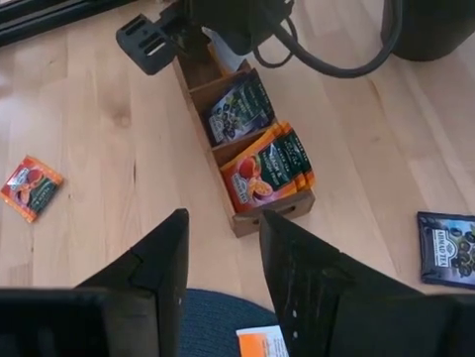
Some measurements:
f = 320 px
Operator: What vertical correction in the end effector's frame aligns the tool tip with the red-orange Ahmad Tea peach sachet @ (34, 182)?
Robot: 9.6 centimetres down
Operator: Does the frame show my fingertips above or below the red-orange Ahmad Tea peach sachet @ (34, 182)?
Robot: Below
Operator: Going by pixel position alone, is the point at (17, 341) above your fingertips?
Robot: No
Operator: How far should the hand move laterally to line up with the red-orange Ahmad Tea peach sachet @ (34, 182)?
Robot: 21.9 centimetres left
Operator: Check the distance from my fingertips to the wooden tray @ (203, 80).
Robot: About 29.5 centimetres
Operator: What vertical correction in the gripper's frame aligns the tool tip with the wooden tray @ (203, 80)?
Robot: 2.9 centimetres up
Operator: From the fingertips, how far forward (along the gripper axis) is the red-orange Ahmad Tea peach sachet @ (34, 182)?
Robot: About 28.7 centimetres
